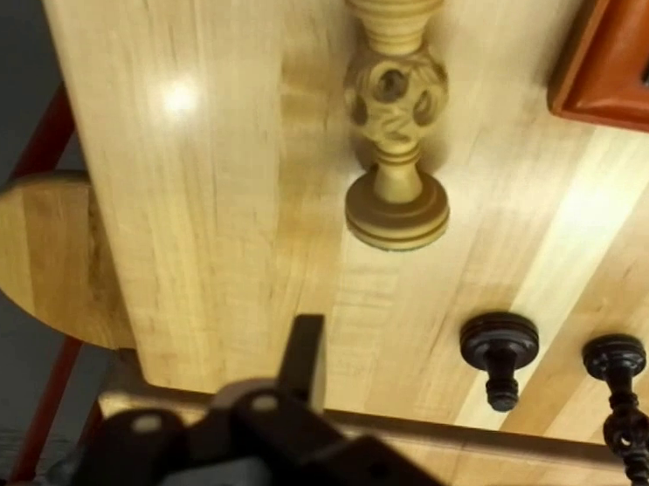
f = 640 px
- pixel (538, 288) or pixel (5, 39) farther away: Pixel (5, 39).
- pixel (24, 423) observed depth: 260.8 cm.
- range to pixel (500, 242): 23.9 cm.
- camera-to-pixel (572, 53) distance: 17.0 cm.
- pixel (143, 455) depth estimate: 9.9 cm.
